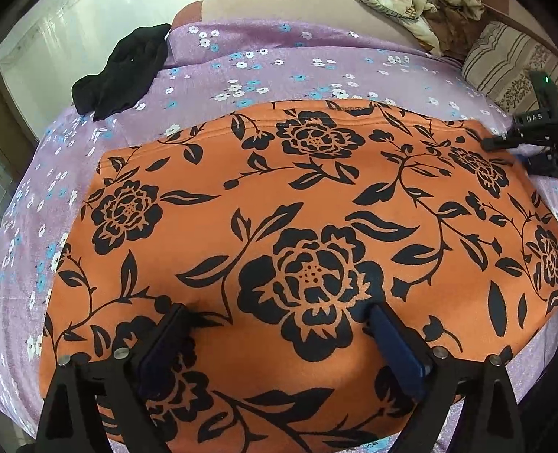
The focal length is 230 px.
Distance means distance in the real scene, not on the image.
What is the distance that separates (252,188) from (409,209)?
0.342ft

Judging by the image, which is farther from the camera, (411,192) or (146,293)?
(411,192)

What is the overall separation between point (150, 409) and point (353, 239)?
0.467 feet

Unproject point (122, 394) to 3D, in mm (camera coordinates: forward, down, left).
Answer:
(43, 50, 48)

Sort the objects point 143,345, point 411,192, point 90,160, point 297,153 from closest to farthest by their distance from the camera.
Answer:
point 143,345
point 411,192
point 297,153
point 90,160

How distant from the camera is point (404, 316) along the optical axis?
9.3 cm

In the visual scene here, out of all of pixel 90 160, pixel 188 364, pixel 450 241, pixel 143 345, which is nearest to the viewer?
pixel 143 345

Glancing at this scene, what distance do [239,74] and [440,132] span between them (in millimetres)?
330

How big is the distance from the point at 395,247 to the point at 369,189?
4.4cm

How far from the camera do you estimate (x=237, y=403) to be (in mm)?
77

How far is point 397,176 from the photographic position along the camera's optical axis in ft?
0.479

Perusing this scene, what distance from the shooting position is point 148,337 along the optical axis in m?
0.075

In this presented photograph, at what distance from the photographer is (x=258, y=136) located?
192 mm

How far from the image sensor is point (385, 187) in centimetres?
14.0

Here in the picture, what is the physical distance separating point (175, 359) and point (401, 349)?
0.104m

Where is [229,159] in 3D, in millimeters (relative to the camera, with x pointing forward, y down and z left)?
(178, -54, 40)

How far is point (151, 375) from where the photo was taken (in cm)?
6.2

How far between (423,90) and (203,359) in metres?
0.490

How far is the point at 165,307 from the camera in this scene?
10.9 cm

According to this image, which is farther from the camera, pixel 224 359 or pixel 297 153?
pixel 297 153

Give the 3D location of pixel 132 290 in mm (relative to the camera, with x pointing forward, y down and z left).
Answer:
(115, 37, 90)

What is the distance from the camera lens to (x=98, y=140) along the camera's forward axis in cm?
27.4

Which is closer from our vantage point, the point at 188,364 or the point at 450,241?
the point at 188,364
